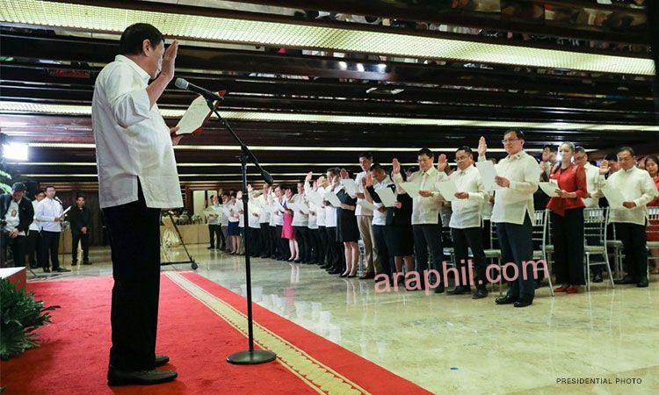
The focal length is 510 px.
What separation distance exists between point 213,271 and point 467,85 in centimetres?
497

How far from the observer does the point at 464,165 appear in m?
5.20

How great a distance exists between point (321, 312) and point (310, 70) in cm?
261

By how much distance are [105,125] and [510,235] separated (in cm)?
353

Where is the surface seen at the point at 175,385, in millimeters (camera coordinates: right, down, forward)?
(-714, 872, 2373)

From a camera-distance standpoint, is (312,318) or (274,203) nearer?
(312,318)

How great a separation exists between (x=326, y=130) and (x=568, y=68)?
4.27 metres

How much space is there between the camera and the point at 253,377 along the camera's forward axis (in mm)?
2449

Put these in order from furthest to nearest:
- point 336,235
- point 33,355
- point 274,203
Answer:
point 274,203, point 336,235, point 33,355

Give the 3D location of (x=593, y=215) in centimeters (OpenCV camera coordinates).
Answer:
(286, 20, 555)

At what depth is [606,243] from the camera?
567 centimetres

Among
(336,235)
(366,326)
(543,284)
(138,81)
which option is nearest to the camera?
(138,81)

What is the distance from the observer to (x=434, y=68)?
5953 mm

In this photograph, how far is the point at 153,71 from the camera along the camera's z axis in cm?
246

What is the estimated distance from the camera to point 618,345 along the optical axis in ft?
9.78

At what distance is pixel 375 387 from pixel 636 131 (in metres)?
10.9

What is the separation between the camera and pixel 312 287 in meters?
6.18

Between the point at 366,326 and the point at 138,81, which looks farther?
the point at 366,326

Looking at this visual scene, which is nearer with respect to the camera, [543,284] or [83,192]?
[543,284]

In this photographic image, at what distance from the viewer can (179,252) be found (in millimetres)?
13664

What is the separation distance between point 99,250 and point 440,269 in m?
15.1

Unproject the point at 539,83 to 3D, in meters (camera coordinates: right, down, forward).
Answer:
(2.69, -1.45, 6.55)

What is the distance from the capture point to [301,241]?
397 inches
